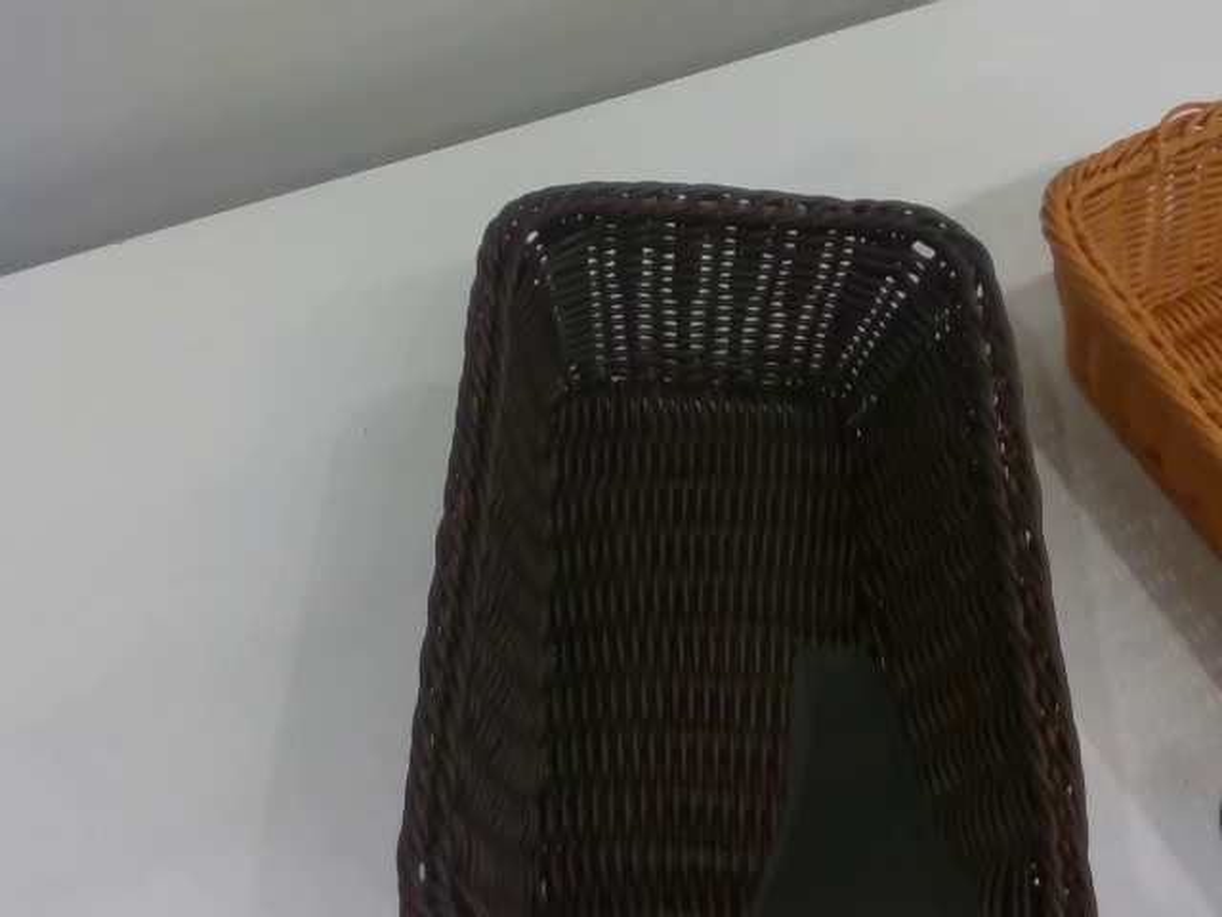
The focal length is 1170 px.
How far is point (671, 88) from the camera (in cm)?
66.4
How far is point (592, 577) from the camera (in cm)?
49.6
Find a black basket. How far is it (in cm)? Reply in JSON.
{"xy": [724, 480], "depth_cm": 52.4}
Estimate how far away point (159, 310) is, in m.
0.575
